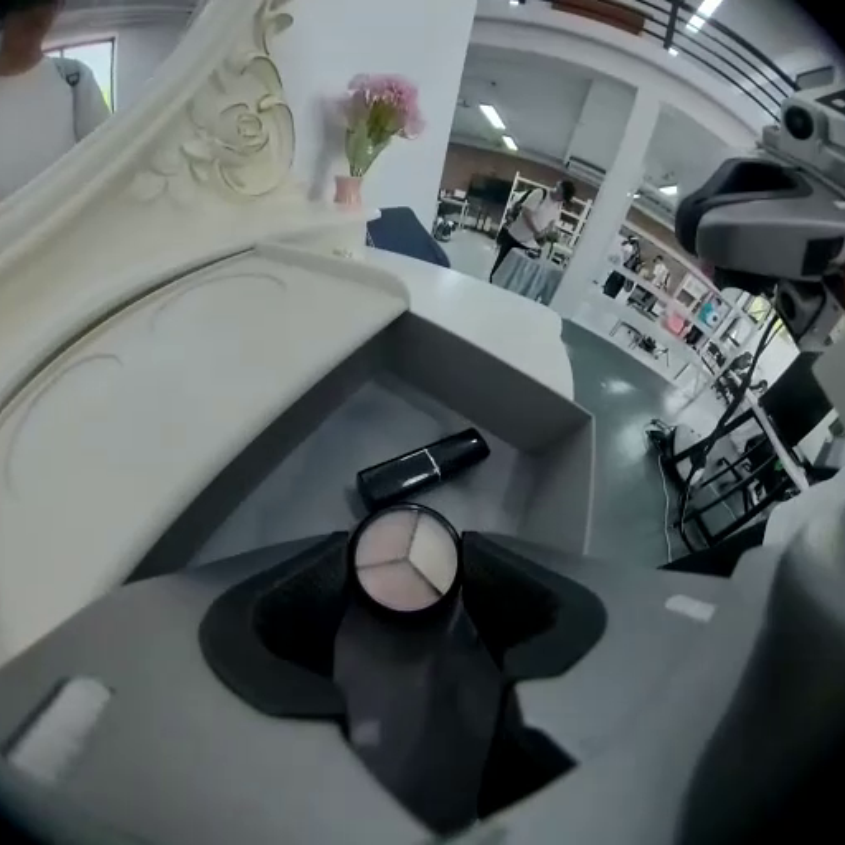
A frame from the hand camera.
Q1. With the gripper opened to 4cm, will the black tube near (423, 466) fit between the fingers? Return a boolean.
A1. True

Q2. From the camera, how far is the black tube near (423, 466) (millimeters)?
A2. 131mm

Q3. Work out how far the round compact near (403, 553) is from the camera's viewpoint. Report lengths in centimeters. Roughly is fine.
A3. 9cm

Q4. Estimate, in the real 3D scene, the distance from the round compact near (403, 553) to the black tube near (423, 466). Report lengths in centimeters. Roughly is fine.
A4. 5cm

